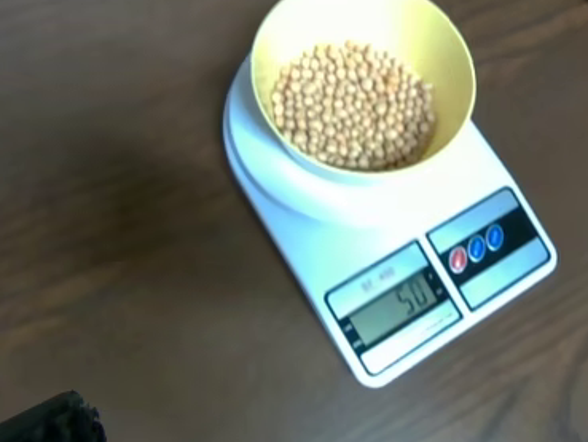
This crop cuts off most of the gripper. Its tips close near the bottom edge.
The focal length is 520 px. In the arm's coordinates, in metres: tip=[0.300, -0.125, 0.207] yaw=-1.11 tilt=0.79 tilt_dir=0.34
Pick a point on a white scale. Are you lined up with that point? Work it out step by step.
White scale: pixel (413, 252)
Going straight down, the gripper lands at: (302, 423)
Error right in the picture ≈ 0.061 m
Error up in the picture ≈ 0.098 m
Picture right, in the arm's axes = (cos(yaw), sin(yaw)) = (cos(-1.11), sin(-1.11)) = (0.445, -0.896)
Picture up, in the arm's axes = (-sin(yaw), cos(yaw)) = (0.896, 0.445)
Move = error right · picture right + error up · picture up = 0.061 · (0.445, -0.896) + 0.098 · (0.896, 0.445) = (0.115, -0.011) m
Goal = tip + move = (0.300, -0.125) + (0.115, -0.011) = (0.415, -0.136) m
Distance to move = √(0.115² + (-0.011)²) = 0.116 m
Lined up (within 0.02 m)? 0.116 ≥ 0.02, so no
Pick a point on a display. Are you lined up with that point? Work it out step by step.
Display: pixel (402, 303)
Going straight down, the gripper lands at: (302, 423)
Error right in the picture ≈ 0.055 m
Error up in the picture ≈ 0.068 m
Picture right, in the arm's axes = (cos(yaw), sin(yaw)) = (cos(-1.11), sin(-1.11)) = (0.445, -0.896)
Picture up, in the arm's axes = (-sin(yaw), cos(yaw)) = (0.896, 0.445)
Move = error right · picture right + error up · picture up = 0.055 · (0.445, -0.896) + 0.068 · (0.896, 0.445) = (0.085, -0.019) m
Goal = tip + move = (0.300, -0.125) + (0.085, -0.019) = (0.385, -0.144) m
Distance to move = √(0.085² + (-0.019)²) = 0.087 m
Lined up (within 0.02 m)? 0.087 ≥ 0.02, so no
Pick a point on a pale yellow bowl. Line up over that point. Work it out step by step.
Pale yellow bowl: pixel (359, 8)
Going straight down, the gripper lands at: (302, 423)
Error right in the picture ≈ 0.020 m
Error up in the picture ≈ 0.230 m
Picture right, in the arm's axes = (cos(yaw), sin(yaw)) = (cos(-1.11), sin(-1.11)) = (0.445, -0.896)
Picture up, in the arm's axes = (-sin(yaw), cos(yaw)) = (0.896, 0.445)
Move = error right · picture right + error up · picture up = 0.020 · (0.445, -0.896) + 0.230 · (0.896, 0.445) = (0.215, 0.084) m
Goal = tip + move = (0.300, -0.125) + (0.215, 0.084) = (0.515, -0.041) m
Distance to move = √(0.215² + 0.084²) = 0.231 m
Lined up before moving (within 0.02 m)? 0.231 ≥ 0.02, so no
